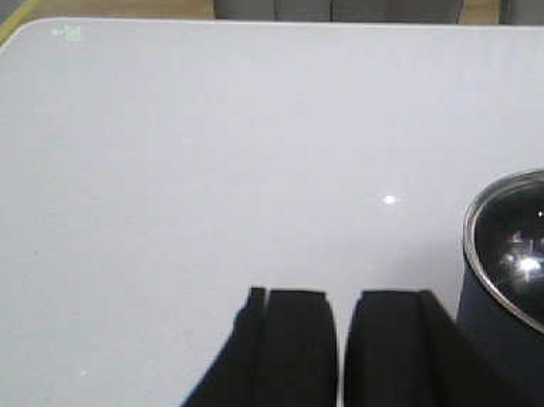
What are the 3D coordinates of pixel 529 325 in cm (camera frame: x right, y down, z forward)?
(12.9, 6.2, 34.4)

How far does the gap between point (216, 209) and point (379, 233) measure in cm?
13.5

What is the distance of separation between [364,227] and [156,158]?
206 mm

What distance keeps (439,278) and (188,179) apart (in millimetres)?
236

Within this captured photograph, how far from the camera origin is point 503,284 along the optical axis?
369 millimetres

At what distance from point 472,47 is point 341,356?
1.674ft

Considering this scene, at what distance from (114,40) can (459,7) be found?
2.298 ft

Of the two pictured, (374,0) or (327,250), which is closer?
(327,250)

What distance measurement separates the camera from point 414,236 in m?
0.541

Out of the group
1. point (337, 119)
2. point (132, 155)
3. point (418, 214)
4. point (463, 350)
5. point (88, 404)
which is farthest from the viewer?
point (337, 119)

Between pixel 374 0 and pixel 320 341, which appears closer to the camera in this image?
pixel 320 341

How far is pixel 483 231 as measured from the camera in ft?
1.339

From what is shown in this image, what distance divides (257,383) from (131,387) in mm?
364

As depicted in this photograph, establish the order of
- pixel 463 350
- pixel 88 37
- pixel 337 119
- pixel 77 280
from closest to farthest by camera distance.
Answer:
pixel 463 350, pixel 77 280, pixel 337 119, pixel 88 37

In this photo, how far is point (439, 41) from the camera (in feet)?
2.787

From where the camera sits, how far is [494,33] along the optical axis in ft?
2.854

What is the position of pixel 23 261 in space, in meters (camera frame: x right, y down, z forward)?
(-0.179, 0.042, 0.532)

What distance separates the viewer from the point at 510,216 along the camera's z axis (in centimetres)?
41.8

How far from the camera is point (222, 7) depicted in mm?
1307

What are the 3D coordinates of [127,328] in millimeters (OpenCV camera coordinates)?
(-94, 82, 475)

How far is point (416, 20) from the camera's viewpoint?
131.9 centimetres

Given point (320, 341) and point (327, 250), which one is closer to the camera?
point (320, 341)

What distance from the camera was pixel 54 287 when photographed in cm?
50.9
